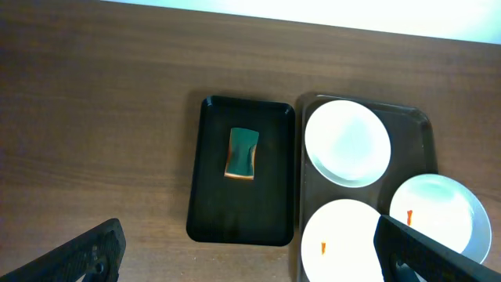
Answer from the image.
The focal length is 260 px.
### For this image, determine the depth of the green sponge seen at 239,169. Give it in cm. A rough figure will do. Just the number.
48

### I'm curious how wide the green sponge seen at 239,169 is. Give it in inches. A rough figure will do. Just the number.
2

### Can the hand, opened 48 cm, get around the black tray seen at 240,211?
yes

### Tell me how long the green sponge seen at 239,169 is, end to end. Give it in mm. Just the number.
95

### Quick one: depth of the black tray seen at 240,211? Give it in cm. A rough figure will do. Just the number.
48

